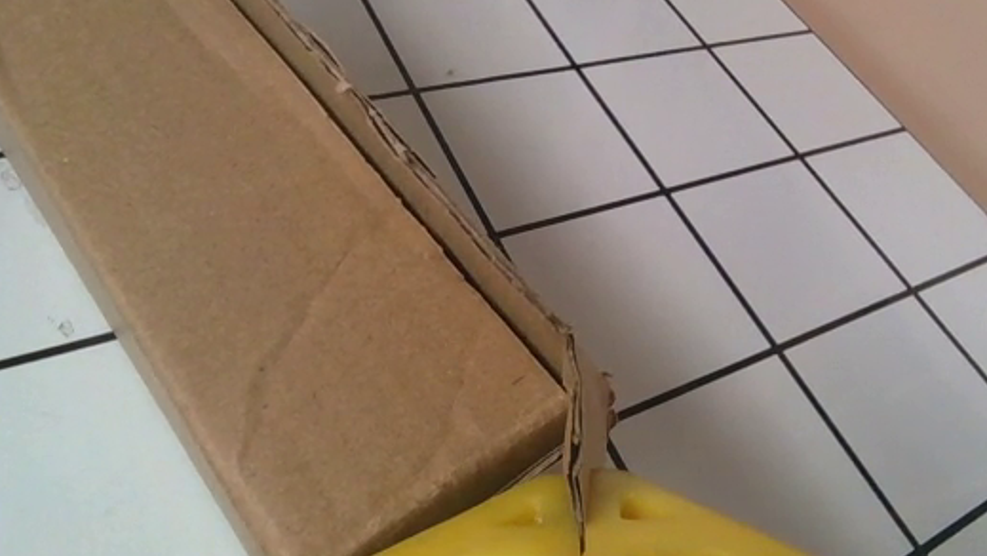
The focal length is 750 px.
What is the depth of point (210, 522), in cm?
24.4
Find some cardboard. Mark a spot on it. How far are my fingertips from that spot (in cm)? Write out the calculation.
Where the fingertips would meet: pixel (581, 517), depth ≈ 9.3 cm
Cardboard: pixel (360, 374), depth ≈ 10.9 cm
Ahead = object depth − fingertip depth = 10.9 − 9.3 = 1.6 cm
Right of the fingertips ≈ -3.2 cm
Down from the fingertips ≈ -1.5 cm
Distance = √(ahead² + right² + down²) = √(1.6² + (-3.2)² + (-1.5)²) = 3.9 cm
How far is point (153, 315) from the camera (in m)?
0.11
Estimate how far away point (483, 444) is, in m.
0.11
